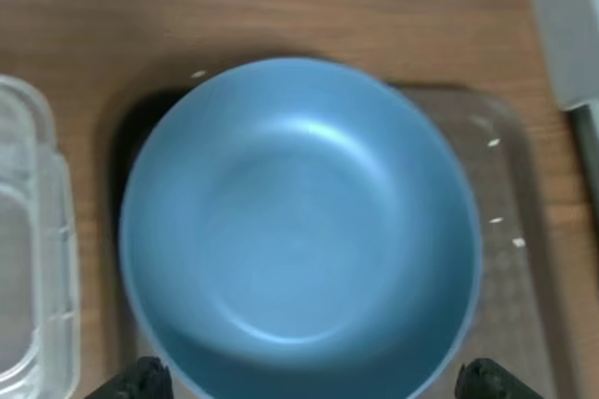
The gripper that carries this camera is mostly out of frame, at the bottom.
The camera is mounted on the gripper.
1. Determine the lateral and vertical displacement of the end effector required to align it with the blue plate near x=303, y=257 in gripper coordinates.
Go 6 mm to the left and 106 mm down.
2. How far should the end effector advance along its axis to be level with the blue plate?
About 209 mm.
